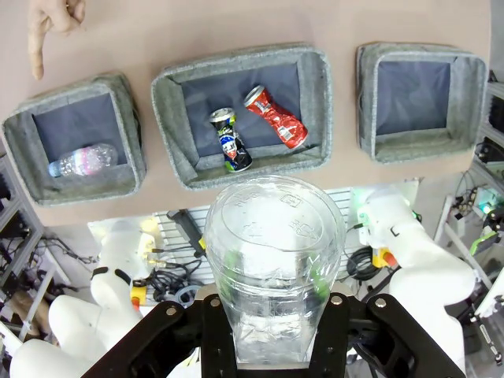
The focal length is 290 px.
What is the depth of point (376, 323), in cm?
9.3
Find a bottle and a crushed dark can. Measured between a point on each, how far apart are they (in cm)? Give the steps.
Bottle: pixel (88, 161), depth ~ 49.4 cm
Crushed dark can: pixel (223, 118), depth ~ 47.4 cm
Difference in the image plane ~ 28.2 cm
Depth difference = 49.4 - 47.4 = 2.0 cm
Total distance = sqrt(difference in the image plane**2 + depth difference**2) = sqrt(28.2**2 + 2.0**2) = 28.3 cm
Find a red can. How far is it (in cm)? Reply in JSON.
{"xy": [293, 133], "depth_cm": 50.4}
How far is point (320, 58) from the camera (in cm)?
40.7
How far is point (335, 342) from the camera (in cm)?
8.2
